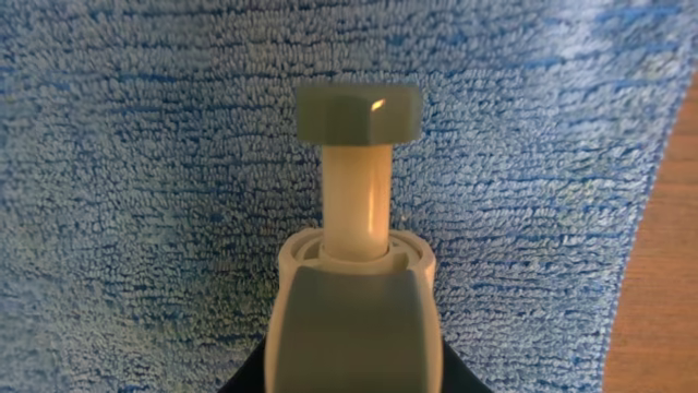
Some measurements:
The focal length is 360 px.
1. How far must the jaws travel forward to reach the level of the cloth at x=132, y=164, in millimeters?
11 mm.
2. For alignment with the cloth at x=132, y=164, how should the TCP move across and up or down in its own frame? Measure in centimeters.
5.5 cm to the left and 4.2 cm up.
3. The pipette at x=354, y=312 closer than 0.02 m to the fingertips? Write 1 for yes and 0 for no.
0
